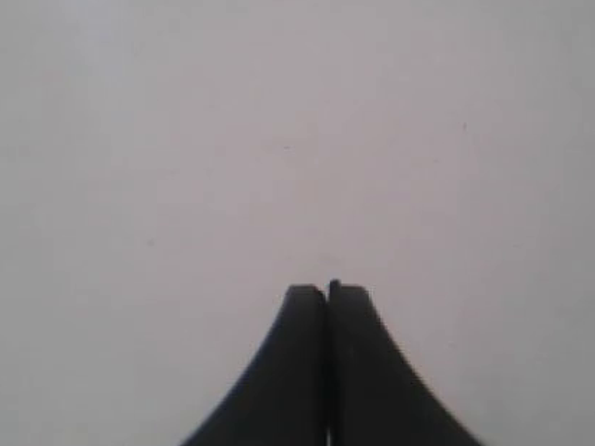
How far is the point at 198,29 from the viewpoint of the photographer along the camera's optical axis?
0.389 m

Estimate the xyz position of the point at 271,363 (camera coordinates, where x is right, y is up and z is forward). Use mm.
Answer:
(-3, -18, 92)

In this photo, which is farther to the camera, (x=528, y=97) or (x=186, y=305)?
(x=528, y=97)

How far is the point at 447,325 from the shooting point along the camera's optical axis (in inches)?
10.26

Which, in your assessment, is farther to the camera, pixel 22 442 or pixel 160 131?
pixel 160 131

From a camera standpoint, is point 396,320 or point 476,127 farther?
point 476,127

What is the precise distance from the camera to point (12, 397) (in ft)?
0.806

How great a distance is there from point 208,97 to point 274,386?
0.278m

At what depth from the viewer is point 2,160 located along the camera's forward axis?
1.051 ft

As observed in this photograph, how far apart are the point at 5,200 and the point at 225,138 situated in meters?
0.097

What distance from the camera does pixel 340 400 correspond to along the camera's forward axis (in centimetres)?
8.8

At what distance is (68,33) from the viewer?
38.7 cm

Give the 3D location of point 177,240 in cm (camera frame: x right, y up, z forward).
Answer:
(-4.8, -0.7, 28.8)

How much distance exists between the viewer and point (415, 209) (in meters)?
0.298

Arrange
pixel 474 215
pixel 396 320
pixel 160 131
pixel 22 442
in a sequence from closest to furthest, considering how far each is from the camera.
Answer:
1. pixel 22 442
2. pixel 396 320
3. pixel 474 215
4. pixel 160 131

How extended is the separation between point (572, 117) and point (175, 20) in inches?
8.65

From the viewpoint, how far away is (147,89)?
35.3 centimetres

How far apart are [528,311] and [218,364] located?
114 mm

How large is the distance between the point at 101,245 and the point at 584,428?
0.612ft

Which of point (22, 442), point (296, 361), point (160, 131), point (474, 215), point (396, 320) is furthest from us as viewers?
point (160, 131)

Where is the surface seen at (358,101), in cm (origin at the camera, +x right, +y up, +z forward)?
(3.0, 6.0, 34.6)

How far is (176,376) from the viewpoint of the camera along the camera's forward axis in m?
0.249

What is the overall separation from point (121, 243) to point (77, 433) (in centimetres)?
7.7
